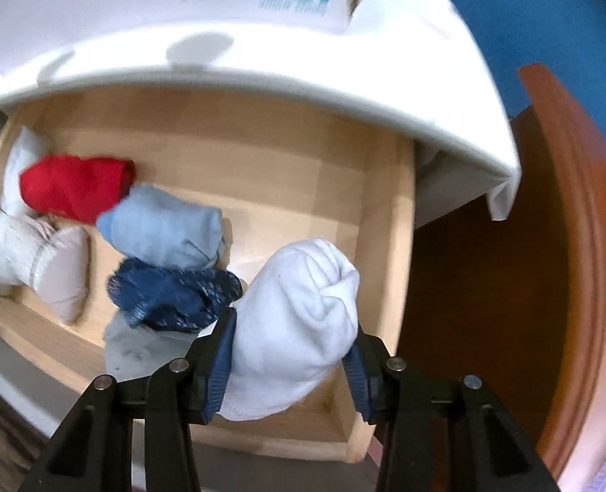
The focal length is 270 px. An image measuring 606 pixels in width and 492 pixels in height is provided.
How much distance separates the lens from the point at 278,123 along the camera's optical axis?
9.69 inches

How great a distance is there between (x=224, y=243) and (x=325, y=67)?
15.8 centimetres

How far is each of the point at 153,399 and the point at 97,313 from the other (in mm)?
192

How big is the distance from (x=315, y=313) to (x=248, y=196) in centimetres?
17.0

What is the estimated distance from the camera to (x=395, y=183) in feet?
0.569

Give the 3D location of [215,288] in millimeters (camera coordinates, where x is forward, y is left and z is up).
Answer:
(170, 58, -28)

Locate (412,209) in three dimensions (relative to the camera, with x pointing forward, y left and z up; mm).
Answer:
(168, -74, 24)

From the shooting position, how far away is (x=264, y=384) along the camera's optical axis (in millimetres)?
85

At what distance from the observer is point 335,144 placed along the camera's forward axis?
24.8 cm

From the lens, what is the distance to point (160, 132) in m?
0.230

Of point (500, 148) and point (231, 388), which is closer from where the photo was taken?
point (231, 388)

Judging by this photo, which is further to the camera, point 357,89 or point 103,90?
point 103,90

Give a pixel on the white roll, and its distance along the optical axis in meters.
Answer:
(297, 323), 0.079 meters

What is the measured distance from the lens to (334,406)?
18.9 centimetres

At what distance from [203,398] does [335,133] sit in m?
0.251

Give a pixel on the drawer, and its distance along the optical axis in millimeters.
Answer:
(380, 228), 185 millimeters

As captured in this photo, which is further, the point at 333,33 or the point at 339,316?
the point at 333,33

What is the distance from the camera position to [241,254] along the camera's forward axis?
0.710 ft

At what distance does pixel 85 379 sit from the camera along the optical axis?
4.90 inches
